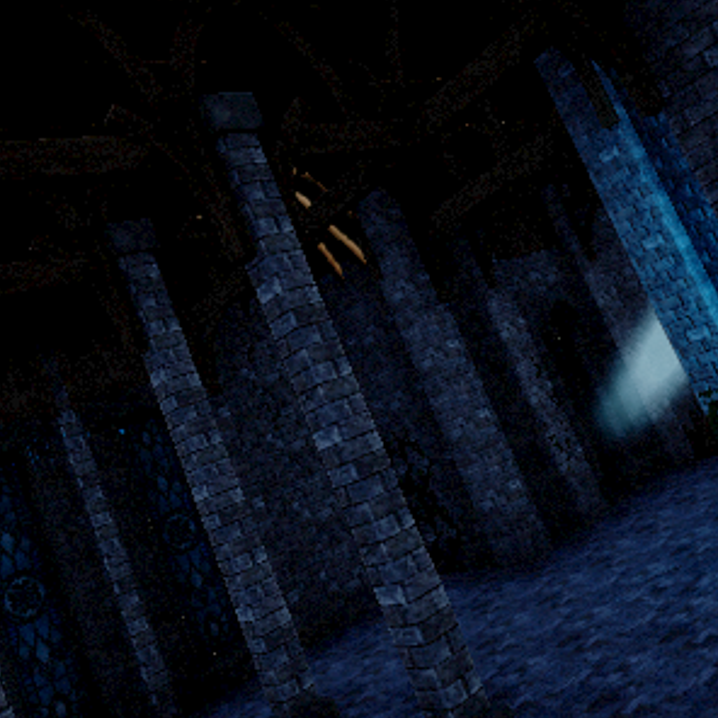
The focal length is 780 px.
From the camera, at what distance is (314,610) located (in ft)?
51.6

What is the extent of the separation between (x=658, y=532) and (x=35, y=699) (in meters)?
10.8

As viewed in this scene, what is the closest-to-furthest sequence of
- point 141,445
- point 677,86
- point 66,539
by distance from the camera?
point 677,86 → point 66,539 → point 141,445

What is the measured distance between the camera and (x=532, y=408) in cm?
1651

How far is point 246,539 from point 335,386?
328cm

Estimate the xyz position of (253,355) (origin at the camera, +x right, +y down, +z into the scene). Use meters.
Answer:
(-2.33, -0.10, 16.78)

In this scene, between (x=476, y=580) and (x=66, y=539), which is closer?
(x=66, y=539)

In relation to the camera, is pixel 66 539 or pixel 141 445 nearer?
pixel 66 539

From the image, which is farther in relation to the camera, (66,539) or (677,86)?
(66,539)

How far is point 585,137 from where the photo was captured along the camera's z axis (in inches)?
476

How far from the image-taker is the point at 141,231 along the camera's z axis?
1050 centimetres

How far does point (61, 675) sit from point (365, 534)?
8.17 meters

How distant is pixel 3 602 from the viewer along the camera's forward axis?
12.9 metres

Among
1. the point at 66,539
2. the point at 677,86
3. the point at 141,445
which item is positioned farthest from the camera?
the point at 141,445

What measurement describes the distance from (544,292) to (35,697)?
13.3 meters

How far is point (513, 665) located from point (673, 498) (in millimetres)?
7171

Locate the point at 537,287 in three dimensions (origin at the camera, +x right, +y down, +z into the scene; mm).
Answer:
(4136, -1706, 18415)

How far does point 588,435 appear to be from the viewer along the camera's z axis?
17659 mm

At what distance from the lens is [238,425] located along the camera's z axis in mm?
16027

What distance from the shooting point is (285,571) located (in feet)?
51.0

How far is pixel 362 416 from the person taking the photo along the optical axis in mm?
7898

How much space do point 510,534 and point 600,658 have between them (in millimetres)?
5870

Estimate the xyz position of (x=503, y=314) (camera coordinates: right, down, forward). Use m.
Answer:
(3.07, -0.99, 16.93)
